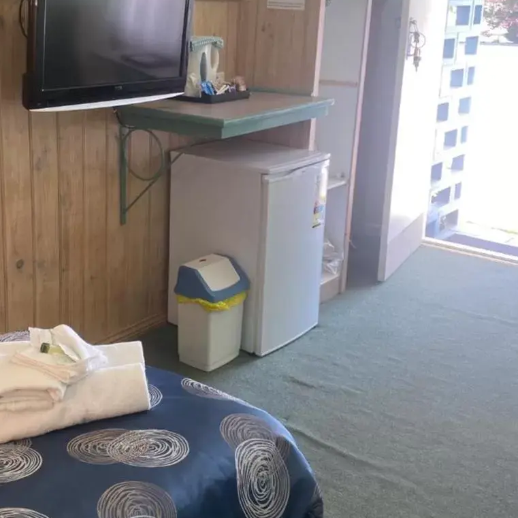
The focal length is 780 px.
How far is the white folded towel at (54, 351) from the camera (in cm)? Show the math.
Endpoints: (29, 330), (104, 363)
True size ≈ 18.2 cm
Size in the image = sqrt((104 - 29)^2 + (363 - 330)^2) = 82 px
Depth = focal length * true size / size in the image = 780 * 18.2 / 82 = 173.1 cm
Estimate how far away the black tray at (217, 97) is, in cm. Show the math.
Endpoints: (175, 99), (249, 91)
True size ≈ 27.9 cm
Size in the image = sqrt((249 - 175)^2 + (99 - 91)^2) = 74 px
Depth = focal length * true size / size in the image = 780 * 27.9 / 74 = 294.1 cm
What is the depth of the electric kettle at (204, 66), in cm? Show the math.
Endpoints: (205, 36), (198, 97)
True size ≈ 23.3 cm
Size in the image = sqrt((205 - 198)^2 + (97 - 36)^2) = 61 px
Depth = focal length * true size / size in the image = 780 * 23.3 / 61 = 297.9 cm
